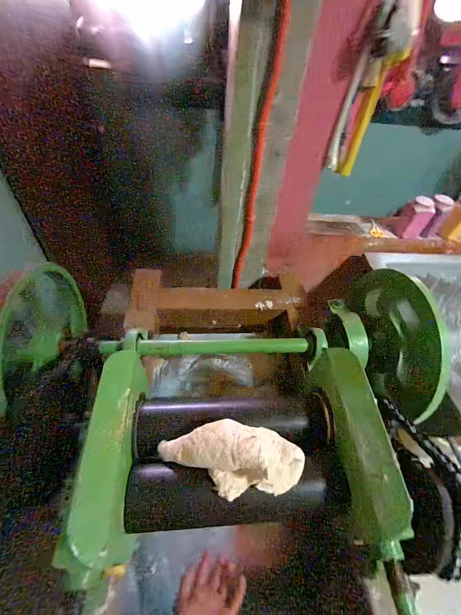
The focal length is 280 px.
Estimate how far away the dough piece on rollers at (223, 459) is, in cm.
52.0
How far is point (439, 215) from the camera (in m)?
1.040
